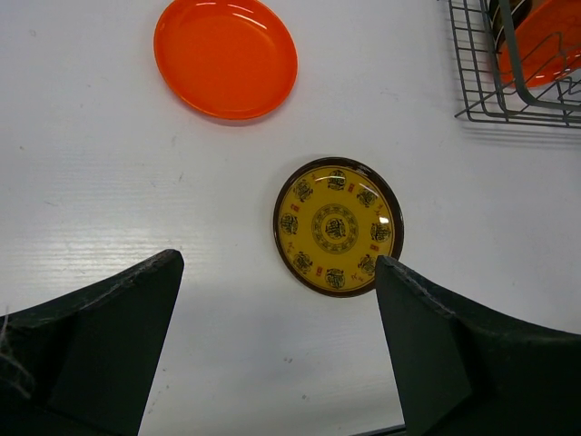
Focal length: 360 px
Q1. Right or left — which way should the gripper go to back away from the orange plate at column 224, row 52?
A1. Right

Q2. Which horizontal direction in the frame leads the orange plate at column 224, row 52 to the rack at column 551, row 104?
A2. Right

Q3. Is the rack at column 551, row 104 to the right of the dark brown gold-patterned plate at column 338, row 213 or to the left of it, in the image?
A3. Right

